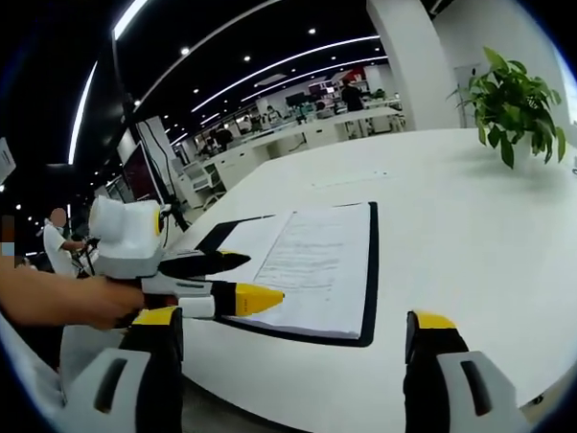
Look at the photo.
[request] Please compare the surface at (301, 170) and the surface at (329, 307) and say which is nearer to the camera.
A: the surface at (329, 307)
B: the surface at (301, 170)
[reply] A
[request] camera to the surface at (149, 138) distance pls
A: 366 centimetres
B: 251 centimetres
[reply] A
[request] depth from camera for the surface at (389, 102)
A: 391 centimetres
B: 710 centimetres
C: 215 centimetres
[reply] A
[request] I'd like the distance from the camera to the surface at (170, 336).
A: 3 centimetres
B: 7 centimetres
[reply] B
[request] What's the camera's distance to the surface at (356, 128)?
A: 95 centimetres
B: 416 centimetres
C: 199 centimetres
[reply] B
